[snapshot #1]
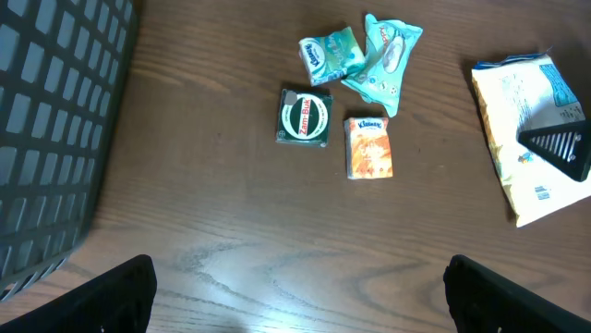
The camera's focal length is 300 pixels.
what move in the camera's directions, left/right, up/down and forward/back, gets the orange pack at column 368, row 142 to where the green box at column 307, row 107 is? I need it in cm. 7.2 to the left, 4.3 up, 0.6 forward
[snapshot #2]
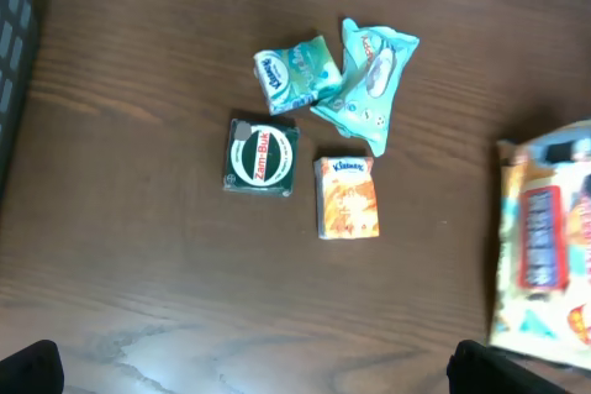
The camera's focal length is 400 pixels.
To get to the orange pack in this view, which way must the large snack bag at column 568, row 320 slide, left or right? left
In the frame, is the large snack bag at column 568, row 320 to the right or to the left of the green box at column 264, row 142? right
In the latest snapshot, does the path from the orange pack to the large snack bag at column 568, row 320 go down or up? down
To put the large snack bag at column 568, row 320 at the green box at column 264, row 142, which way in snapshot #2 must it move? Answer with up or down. up
